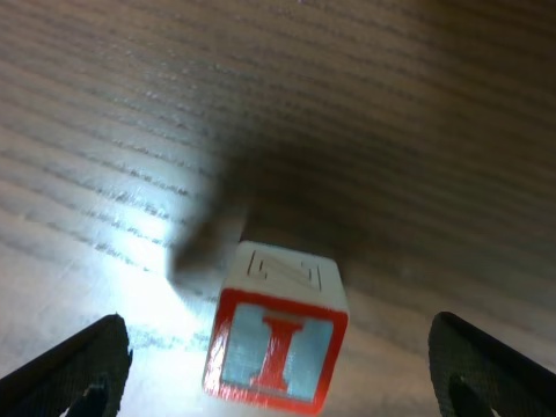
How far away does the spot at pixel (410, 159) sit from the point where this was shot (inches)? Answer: 4.2 in
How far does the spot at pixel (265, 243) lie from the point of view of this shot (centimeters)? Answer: 11.3 cm
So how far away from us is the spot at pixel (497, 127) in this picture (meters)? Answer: 0.103 m
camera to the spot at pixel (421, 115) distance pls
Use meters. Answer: 0.103 m
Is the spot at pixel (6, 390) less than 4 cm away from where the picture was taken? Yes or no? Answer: no
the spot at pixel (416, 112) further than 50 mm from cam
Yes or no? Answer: yes
